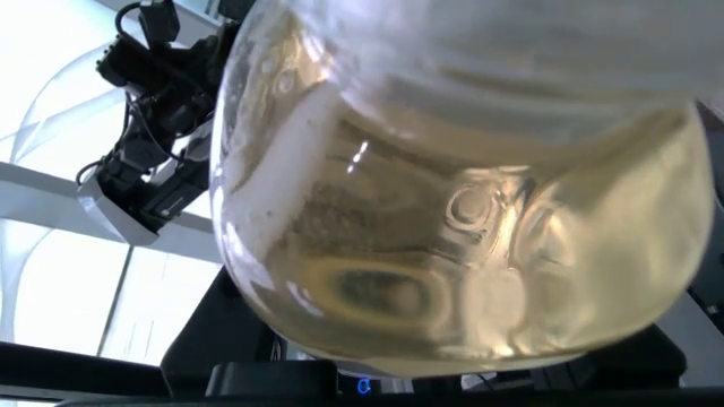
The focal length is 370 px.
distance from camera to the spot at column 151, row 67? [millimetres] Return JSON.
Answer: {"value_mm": 402}
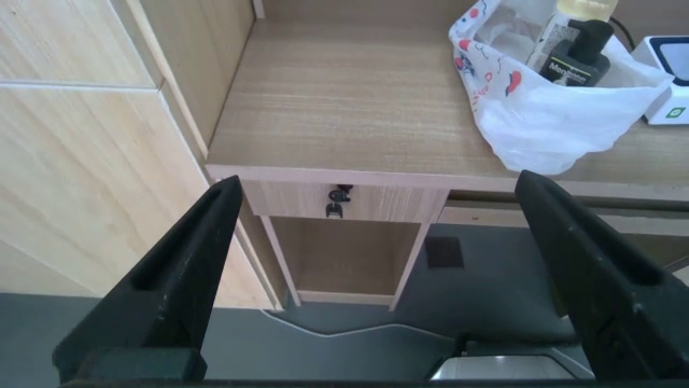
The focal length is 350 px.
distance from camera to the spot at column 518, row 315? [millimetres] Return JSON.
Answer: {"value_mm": 1046}
